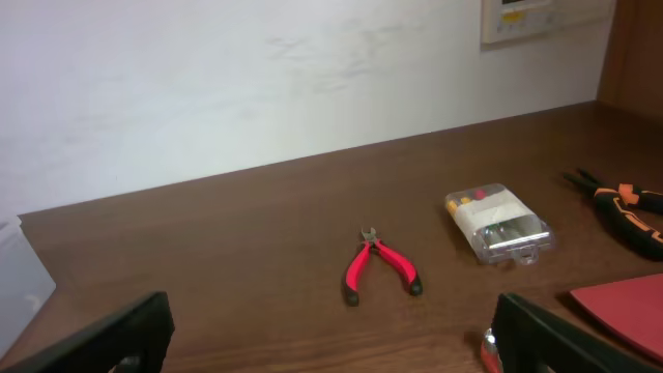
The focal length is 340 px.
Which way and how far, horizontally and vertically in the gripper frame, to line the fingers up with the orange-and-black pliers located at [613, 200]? right by 29.8 centimetres and down by 8.8 centimetres
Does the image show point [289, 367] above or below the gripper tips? below
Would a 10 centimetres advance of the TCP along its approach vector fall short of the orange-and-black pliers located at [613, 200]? yes
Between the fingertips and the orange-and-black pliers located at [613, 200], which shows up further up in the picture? the orange-and-black pliers located at [613, 200]
